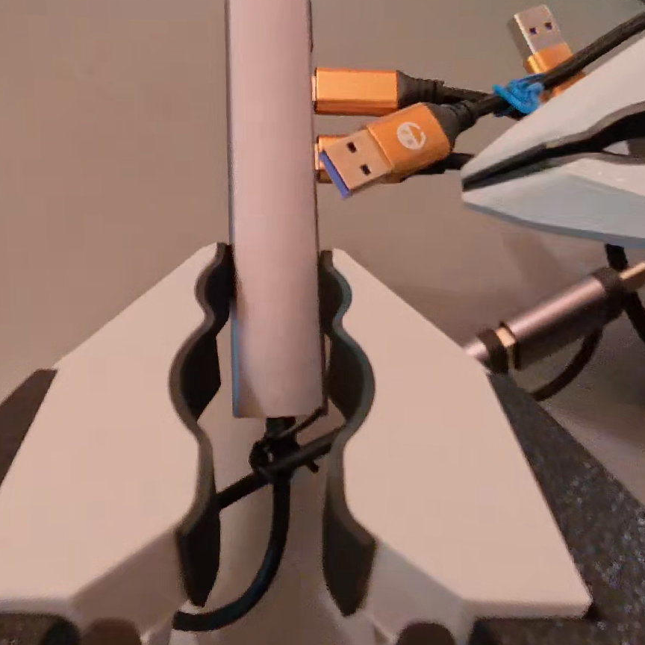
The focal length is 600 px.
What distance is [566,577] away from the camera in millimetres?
69

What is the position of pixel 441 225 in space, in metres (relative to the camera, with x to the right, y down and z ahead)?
(0.045, -0.039, 0.242)

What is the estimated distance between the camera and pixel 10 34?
274 mm

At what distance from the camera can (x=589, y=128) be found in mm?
134

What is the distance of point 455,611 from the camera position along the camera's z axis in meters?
0.065

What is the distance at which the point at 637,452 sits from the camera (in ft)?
0.667

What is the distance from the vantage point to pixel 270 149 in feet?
0.467

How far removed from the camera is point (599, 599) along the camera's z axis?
67 mm

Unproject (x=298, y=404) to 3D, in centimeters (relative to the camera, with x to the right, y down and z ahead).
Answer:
(-0.6, 1.8, 13.5)

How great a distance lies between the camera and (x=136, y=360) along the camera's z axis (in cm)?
9.6

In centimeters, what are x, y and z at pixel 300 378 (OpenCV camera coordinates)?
(-0.6, 1.3, 13.6)

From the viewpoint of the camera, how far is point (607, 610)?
6.6 cm
